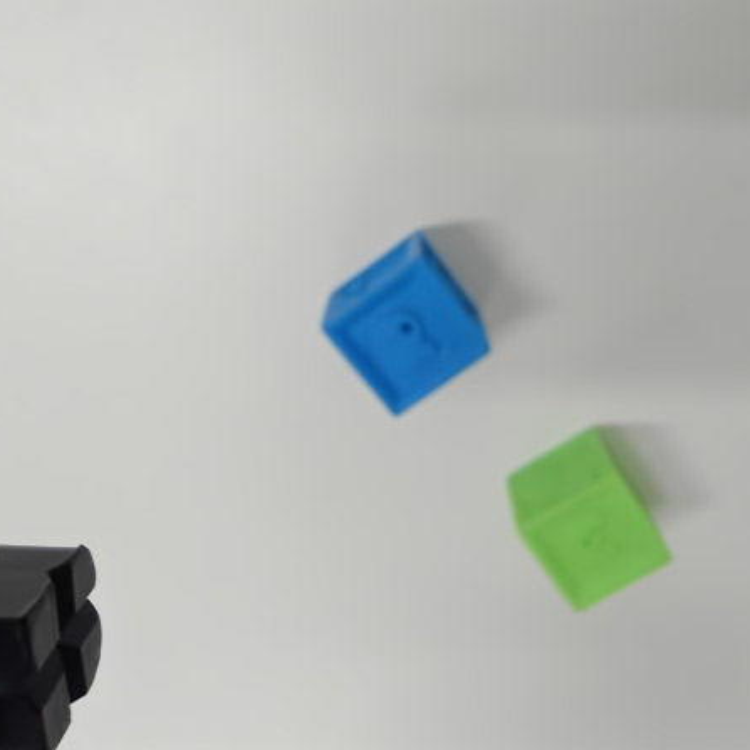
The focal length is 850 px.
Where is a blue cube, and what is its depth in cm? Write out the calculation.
Pixel: (405, 322)
Edge pixels: (365, 270), (446, 383)
Span in the image = √((446 − 365)² + (383 − 270)²) = 139 px
Physical span ≈ 6.4 cm
Depth = focal length × physical span / span in the image = 850 × 6.4 / 139 = 39.1 cm
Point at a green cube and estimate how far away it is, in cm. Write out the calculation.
Pixel: (589, 520)
Edge pixels: (544, 456), (621, 586)
Span in the image = √((621 − 544)² + (586 − 456)²) = 151 px
Physical span ≈ 7.3 cm
Depth = focal length × physical span / span in the image = 850 × 7.3 / 151 = 41.1 cm
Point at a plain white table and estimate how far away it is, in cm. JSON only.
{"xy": [119, 247], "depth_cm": 39.7}
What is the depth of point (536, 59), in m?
0.38
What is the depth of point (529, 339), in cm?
41.9
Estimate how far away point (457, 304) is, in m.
0.36
